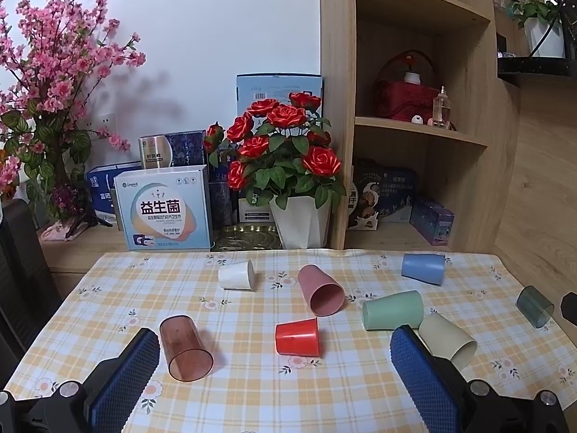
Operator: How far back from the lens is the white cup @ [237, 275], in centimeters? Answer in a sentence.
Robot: The distance between the lens and the white cup @ [237, 275] is 58.2cm.
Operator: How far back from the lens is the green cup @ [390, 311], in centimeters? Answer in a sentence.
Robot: The distance between the lens and the green cup @ [390, 311] is 46.8cm.
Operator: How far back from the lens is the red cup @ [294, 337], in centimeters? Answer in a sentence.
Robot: The distance between the lens and the red cup @ [294, 337] is 42.6cm.
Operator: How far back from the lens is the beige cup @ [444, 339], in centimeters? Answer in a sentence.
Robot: The distance between the lens and the beige cup @ [444, 339] is 39.2cm.
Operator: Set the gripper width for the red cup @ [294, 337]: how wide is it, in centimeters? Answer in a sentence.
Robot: Width-wise, the red cup @ [294, 337] comes in at 6.6cm.
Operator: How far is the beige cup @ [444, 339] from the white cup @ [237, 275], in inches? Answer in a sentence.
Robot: The segment joining the beige cup @ [444, 339] and the white cup @ [237, 275] has a length of 16.2in.
